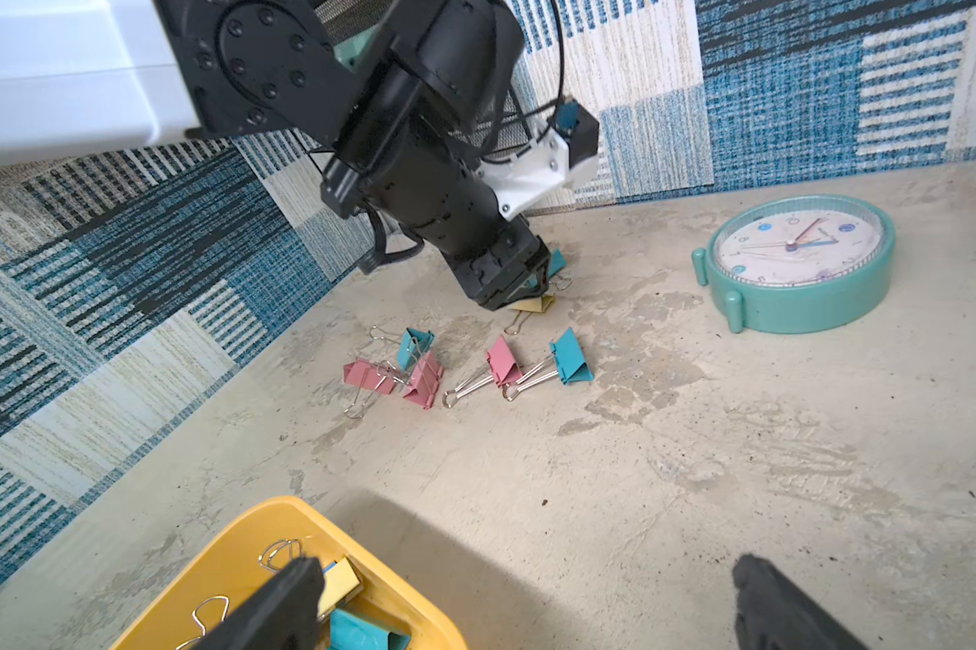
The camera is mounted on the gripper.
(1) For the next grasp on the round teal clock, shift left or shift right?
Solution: right
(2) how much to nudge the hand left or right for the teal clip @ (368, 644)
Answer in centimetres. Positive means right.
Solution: -9.5
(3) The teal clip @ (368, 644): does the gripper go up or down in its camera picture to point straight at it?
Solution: down
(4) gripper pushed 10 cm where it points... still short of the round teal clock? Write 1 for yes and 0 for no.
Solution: 1
